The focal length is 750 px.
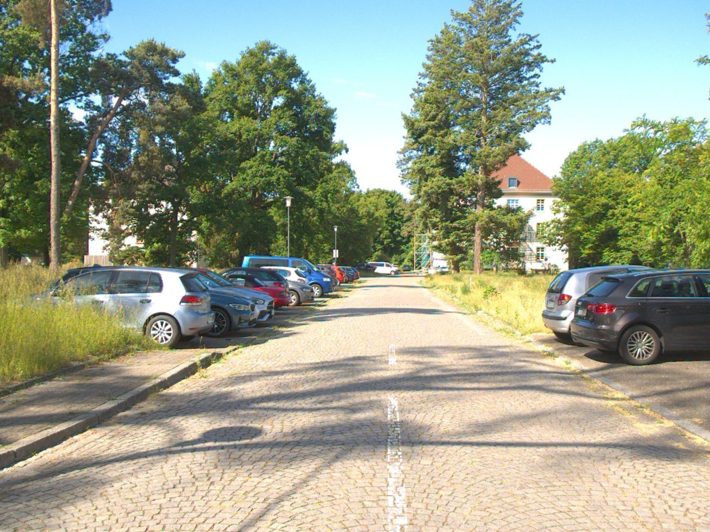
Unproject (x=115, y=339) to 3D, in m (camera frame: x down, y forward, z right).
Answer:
(1.15, 12.25, -3.91)

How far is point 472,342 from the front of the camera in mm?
15487

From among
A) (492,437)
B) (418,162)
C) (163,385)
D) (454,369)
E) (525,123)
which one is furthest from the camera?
(418,162)

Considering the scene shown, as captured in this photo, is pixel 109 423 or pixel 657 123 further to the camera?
pixel 657 123

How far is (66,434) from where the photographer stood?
22.9 feet

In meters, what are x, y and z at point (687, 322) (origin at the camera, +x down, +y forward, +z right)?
(0.85, 11.68, 5.22)

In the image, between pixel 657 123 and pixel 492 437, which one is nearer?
pixel 492 437

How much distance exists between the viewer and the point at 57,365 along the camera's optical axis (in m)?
10.1

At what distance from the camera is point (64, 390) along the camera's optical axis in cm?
906

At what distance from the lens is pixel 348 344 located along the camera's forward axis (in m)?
15.0

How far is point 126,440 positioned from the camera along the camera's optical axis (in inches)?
277

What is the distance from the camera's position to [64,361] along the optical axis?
10279 millimetres

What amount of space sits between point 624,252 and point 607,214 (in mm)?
4297

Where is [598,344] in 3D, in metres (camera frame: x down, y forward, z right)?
(1.20, 11.96, 3.91)

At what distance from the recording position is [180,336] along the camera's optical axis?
46.1ft

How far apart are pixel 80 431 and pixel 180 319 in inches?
270

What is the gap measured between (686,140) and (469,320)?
24.7 ft

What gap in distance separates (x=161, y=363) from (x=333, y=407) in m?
4.21

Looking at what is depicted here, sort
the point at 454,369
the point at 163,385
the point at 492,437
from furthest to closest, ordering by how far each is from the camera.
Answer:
the point at 454,369 → the point at 163,385 → the point at 492,437

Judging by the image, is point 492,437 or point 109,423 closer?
point 492,437

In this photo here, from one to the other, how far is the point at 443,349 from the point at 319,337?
3.39 meters

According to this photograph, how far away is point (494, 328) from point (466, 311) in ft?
23.4

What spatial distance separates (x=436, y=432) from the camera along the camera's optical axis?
7.03m
